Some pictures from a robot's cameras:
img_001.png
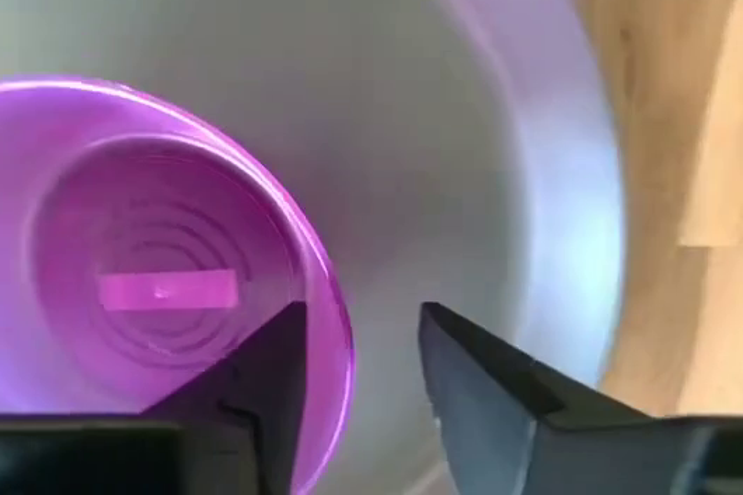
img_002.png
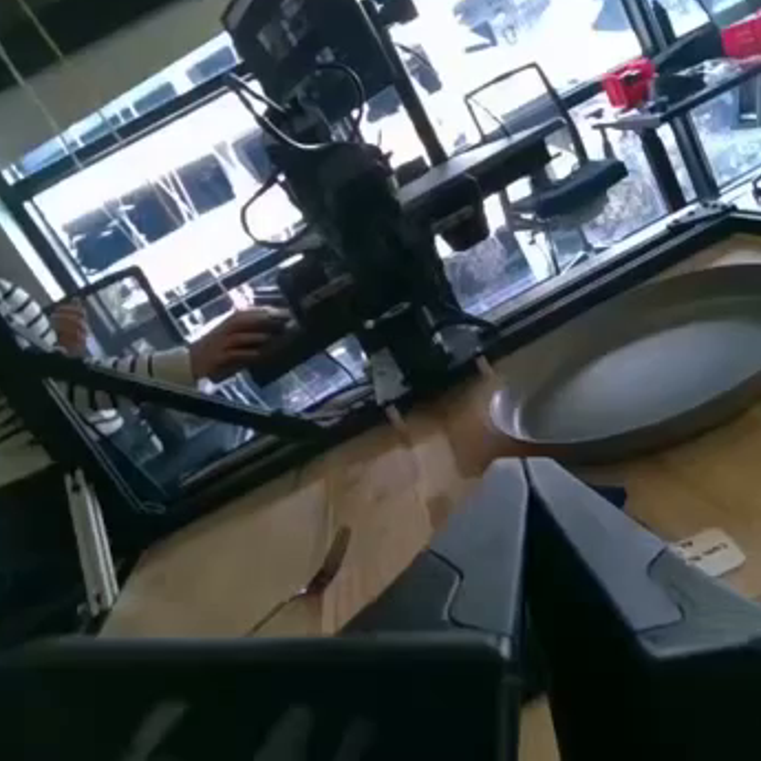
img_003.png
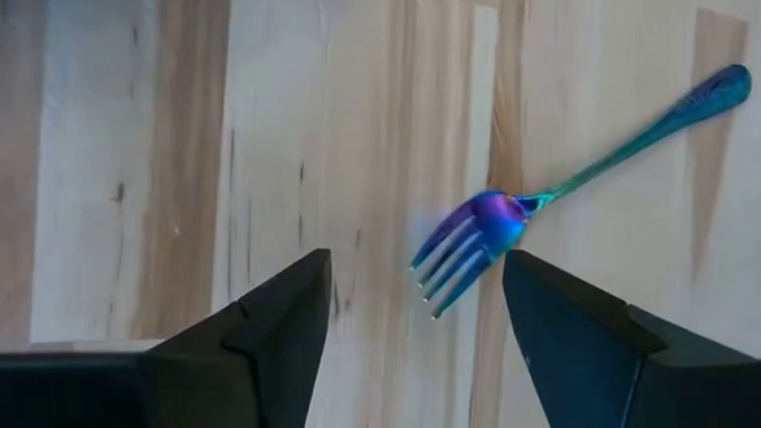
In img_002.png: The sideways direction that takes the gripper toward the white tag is right.
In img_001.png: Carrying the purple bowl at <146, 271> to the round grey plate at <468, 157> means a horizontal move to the right in the frame.
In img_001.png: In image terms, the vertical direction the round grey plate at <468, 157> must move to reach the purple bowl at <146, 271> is down.
